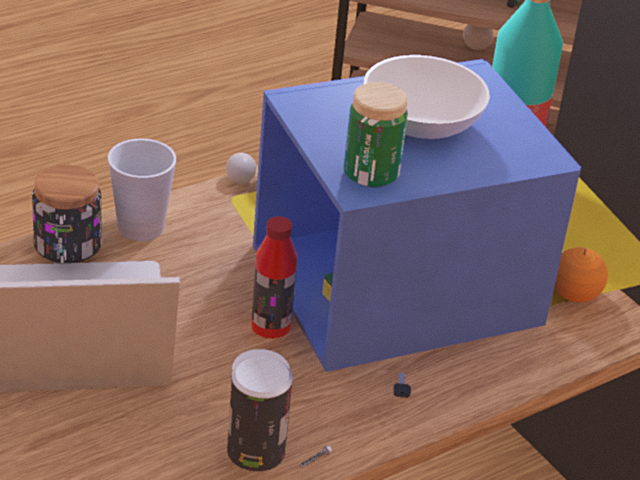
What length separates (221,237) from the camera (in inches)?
81.27

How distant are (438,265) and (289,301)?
0.19 m

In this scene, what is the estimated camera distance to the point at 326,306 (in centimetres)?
195.4

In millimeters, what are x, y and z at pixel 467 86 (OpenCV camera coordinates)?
(180, -188, 1898)

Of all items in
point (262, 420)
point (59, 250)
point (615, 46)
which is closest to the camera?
point (262, 420)

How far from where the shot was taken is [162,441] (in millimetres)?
1757

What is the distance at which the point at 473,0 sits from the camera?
9.928ft

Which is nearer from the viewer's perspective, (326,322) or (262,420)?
(262,420)

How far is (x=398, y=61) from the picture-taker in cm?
190.6

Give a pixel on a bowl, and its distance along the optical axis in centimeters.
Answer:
(434,94), 191.5 centimeters

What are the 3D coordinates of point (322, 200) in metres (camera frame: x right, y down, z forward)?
(0.003, -0.052, 2.041)

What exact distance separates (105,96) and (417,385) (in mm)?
2021

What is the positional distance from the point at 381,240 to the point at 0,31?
237.1 cm

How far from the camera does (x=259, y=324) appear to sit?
1904 millimetres

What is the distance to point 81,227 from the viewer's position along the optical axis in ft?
6.42

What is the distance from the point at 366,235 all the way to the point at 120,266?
0.38 m

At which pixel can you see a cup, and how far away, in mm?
[141,186], 1976 mm

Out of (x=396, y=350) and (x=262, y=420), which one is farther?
(x=396, y=350)

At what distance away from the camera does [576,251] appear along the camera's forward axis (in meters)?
2.00
